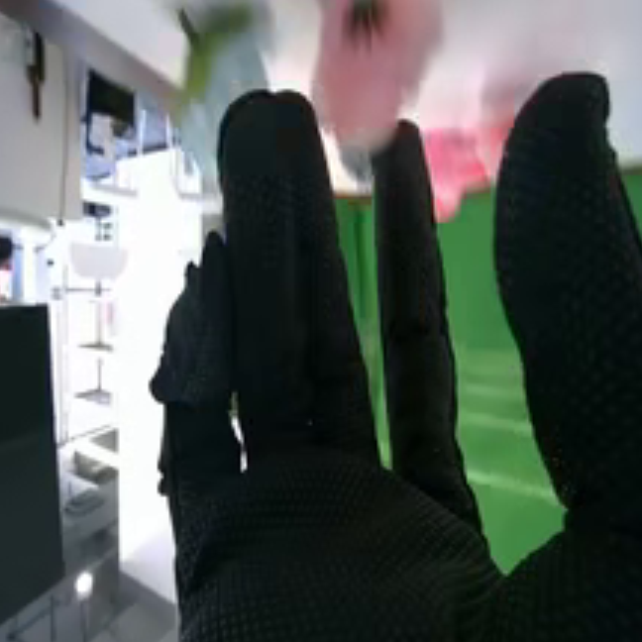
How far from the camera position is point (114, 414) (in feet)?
13.367

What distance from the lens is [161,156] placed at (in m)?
2.931

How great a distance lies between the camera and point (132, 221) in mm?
3057

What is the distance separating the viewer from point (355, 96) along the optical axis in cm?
11.0

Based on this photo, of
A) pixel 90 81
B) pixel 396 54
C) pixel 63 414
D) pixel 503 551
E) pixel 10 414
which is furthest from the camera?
pixel 63 414

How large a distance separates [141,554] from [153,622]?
0.359 metres

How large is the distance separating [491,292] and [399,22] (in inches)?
43.91

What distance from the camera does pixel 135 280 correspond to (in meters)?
3.071

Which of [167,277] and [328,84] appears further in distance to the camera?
[167,277]

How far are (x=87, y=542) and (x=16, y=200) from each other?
298.8 centimetres

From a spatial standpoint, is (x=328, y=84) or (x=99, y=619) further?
(x=99, y=619)

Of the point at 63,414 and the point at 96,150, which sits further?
the point at 63,414

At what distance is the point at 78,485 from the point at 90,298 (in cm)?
133.9

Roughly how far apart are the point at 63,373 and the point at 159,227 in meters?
2.240

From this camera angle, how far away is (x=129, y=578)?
326.4cm

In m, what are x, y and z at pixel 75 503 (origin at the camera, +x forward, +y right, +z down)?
(4.077, -2.953, 1.240)

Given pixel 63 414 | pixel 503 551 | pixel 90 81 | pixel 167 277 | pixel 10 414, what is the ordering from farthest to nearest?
1. pixel 63 414
2. pixel 167 277
3. pixel 90 81
4. pixel 503 551
5. pixel 10 414

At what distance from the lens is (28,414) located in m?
0.696

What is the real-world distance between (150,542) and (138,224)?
1631 mm

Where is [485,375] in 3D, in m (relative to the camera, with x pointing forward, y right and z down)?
(1.084, 0.540, 0.101)

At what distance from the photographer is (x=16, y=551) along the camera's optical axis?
677mm

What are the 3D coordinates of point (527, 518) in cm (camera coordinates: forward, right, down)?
(104.6, 65.5, 35.2)

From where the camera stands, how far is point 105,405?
410.4 cm
